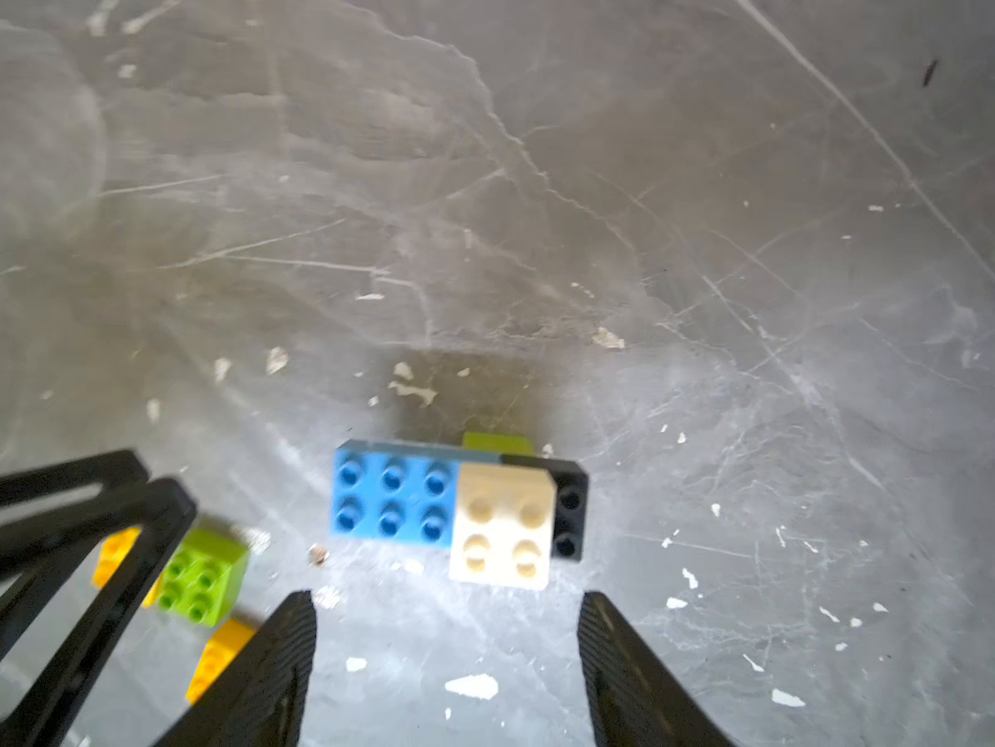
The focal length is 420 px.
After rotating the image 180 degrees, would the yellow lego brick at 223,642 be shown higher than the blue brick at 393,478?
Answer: yes
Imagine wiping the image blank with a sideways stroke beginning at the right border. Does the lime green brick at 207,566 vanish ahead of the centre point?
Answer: no
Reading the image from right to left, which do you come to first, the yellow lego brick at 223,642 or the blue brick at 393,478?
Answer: the blue brick
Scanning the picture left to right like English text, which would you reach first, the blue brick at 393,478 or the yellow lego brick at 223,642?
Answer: the yellow lego brick
